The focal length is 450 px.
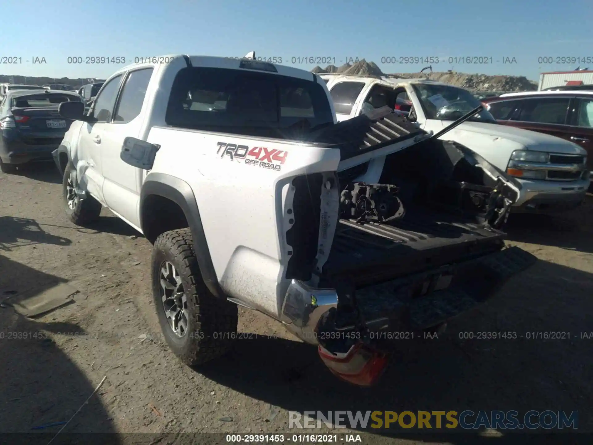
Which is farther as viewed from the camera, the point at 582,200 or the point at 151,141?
the point at 582,200

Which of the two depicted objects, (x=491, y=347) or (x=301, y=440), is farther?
(x=491, y=347)

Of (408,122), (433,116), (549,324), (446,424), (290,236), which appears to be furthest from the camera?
(433,116)

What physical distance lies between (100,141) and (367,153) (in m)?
2.95

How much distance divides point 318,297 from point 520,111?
25.5 ft

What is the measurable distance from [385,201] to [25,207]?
635 cm

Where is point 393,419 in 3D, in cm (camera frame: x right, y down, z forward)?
(60, 121, 276)

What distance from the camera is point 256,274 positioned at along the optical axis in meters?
2.39

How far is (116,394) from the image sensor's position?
9.46 feet

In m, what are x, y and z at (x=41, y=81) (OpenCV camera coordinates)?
(-23.01, -12.74, 40.62)

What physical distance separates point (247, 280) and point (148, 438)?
1.07m

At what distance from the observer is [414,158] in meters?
3.92

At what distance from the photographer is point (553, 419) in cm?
279

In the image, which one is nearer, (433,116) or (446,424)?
(446,424)

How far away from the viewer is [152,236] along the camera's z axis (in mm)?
3750

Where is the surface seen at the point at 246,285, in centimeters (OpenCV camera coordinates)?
(-27, 35, 246)

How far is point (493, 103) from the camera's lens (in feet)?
28.6

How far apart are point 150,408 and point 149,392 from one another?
165 millimetres

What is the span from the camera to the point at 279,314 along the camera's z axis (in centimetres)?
231

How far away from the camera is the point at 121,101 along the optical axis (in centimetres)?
433

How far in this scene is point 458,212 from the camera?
142 inches

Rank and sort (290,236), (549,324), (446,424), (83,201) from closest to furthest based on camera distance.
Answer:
(290,236)
(446,424)
(549,324)
(83,201)

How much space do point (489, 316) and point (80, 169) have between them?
15.6 feet
